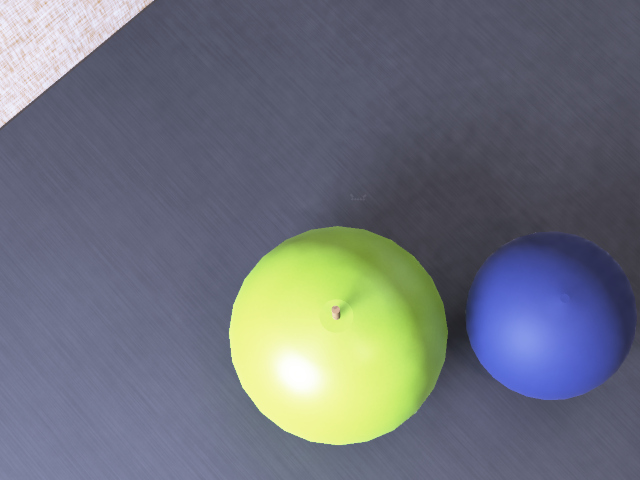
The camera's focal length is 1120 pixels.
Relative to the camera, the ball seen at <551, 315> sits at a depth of 35.2 centimetres.
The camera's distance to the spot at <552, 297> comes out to 35.3 centimetres.
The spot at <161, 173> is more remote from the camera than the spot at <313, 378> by 8.4 centimetres.
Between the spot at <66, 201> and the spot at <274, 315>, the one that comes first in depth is the spot at <274, 315>.
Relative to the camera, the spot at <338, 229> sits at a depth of 36.7 centimetres.
